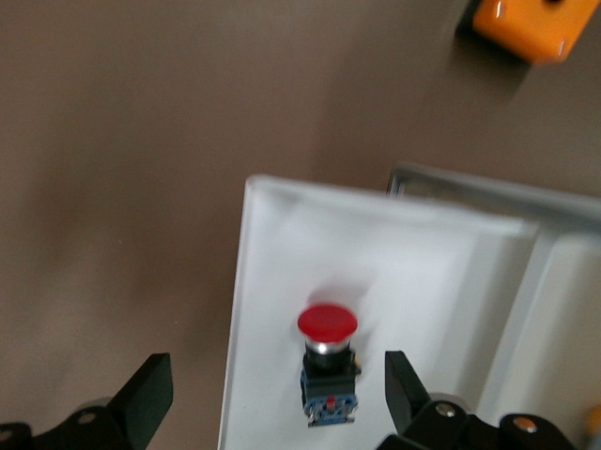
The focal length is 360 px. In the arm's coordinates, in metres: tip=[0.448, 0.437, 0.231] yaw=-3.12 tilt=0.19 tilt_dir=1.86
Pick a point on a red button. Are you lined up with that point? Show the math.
Red button: at (328, 362)
Spot straight below the gripper: (278, 283)
Error right in the picture ≈ 0.030 m
Error up in the picture ≈ -0.046 m
Picture right, in the arm's axes = (cos(yaw), sin(yaw)) = (cos(-3.12), sin(-3.12)) = (-1.000, -0.022)
Picture up, in the arm's axes = (-sin(yaw), cos(yaw)) = (0.022, -1.000)
Move = error right × picture right + error up × picture up = 0.030 × (-1.000, -0.022) + (-0.046) × (0.022, -1.000) = (-0.031, 0.045) m
Goal = tip + move = (0.448, 0.437) + (-0.031, 0.045) = (0.417, 0.482) m
Length of the move = √((-0.031)² + 0.045²) = 0.055 m
Lined up (within 0.02 m)? 0.055 ≥ 0.02, so no
